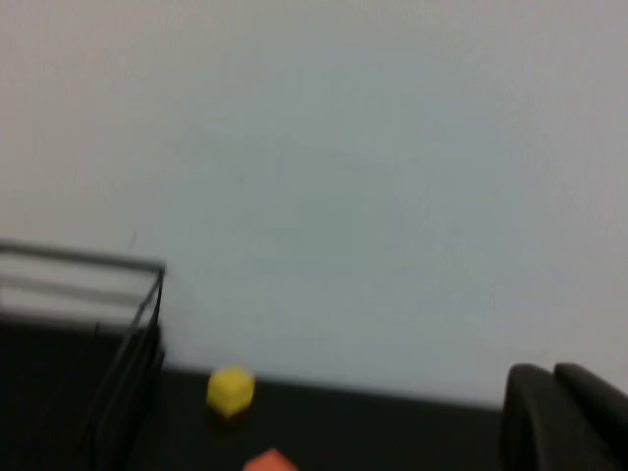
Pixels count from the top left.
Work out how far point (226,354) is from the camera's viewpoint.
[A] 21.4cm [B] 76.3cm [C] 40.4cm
[B]

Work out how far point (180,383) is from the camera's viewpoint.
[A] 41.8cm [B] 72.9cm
[B]

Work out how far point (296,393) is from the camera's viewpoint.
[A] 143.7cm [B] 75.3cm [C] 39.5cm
[B]

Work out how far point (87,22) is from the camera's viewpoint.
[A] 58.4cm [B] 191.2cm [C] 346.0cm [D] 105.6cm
[A]

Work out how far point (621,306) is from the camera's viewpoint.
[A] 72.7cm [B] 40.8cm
[A]

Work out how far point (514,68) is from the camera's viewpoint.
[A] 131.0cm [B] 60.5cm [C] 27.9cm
[B]

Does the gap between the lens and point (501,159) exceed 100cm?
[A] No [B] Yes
[A]

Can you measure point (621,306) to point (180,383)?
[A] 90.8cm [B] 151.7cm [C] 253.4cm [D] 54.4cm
[D]

